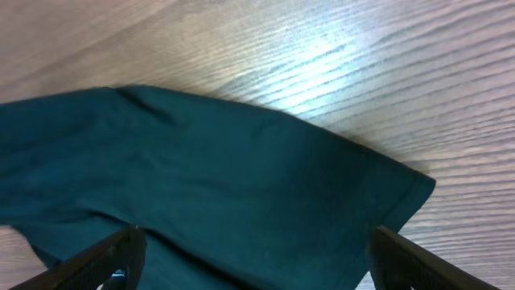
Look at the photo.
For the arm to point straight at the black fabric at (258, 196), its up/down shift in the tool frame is 10.5 cm down.
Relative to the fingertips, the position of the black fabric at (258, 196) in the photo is higher.
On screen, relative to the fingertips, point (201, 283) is lower.
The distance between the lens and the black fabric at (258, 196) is 29.4 cm.
